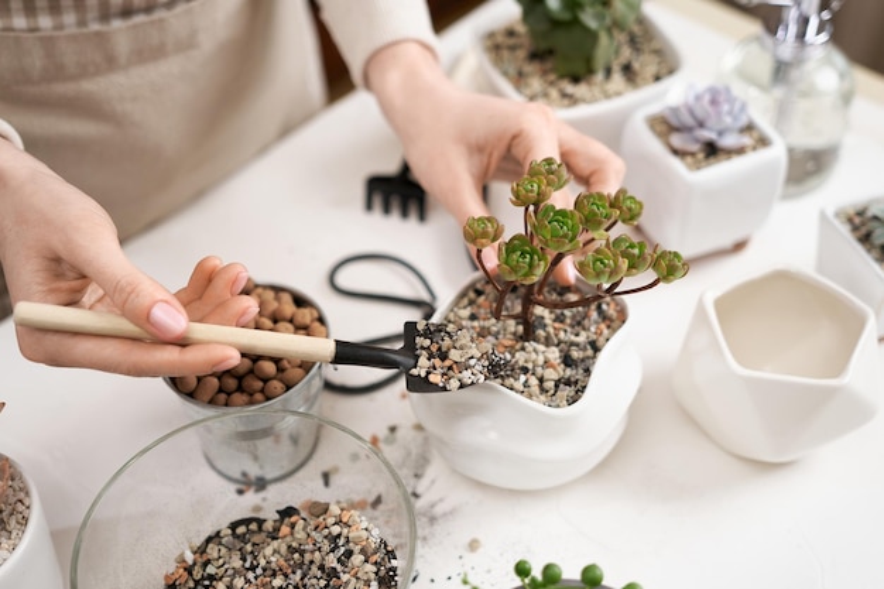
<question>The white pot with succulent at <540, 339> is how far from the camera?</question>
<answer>Approximately 71.8 cm.</answer>
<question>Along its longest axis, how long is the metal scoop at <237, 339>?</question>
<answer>Roughly 20.4 cm.</answer>
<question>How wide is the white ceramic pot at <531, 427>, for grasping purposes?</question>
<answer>Around 10.4 cm across.</answer>
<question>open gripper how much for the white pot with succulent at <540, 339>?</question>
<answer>Approximately 9.7 cm.</answer>
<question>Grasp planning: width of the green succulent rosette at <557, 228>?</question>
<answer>Somewhere near 2.5 cm.</answer>
